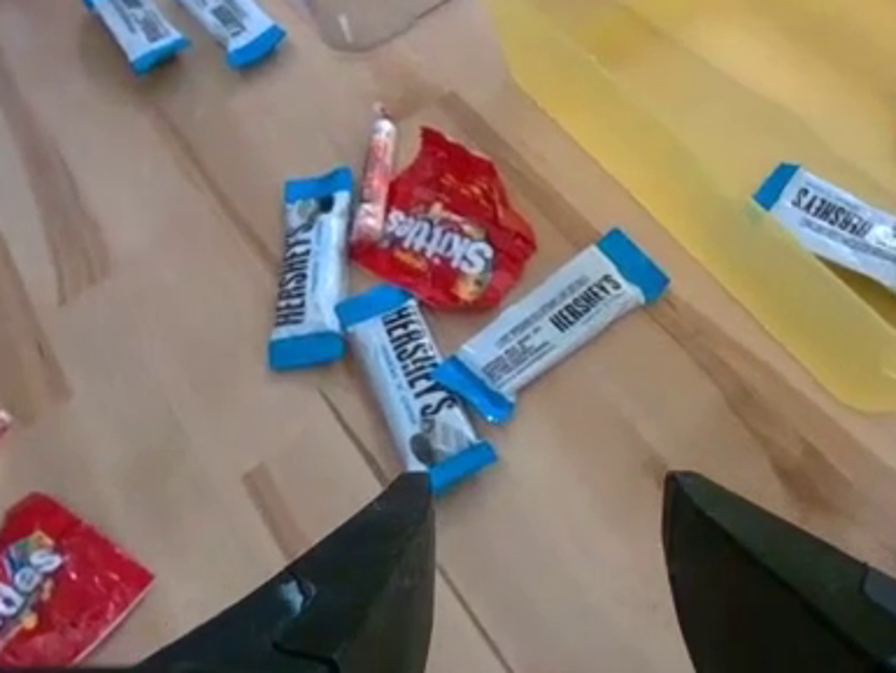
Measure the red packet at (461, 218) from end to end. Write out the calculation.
Real span ≈ 6.6 cm
Edges: (413, 293), (495, 165)
Span in pixels = √((495 − 413)² + (293 − 165)²) = 152 px
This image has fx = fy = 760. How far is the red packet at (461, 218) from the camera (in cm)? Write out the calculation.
Distance = focal length × real span ÷ span in pixels = 760 × 6.6 ÷ 152 = 33.0 cm
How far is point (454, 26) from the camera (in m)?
0.383
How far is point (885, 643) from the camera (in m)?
0.060
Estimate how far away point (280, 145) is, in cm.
36.6
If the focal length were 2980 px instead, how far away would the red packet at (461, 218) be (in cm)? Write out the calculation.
Distance = focal length × real span ÷ span in pixels = 2980 × 6.6 ÷ 152 = 129.4 cm
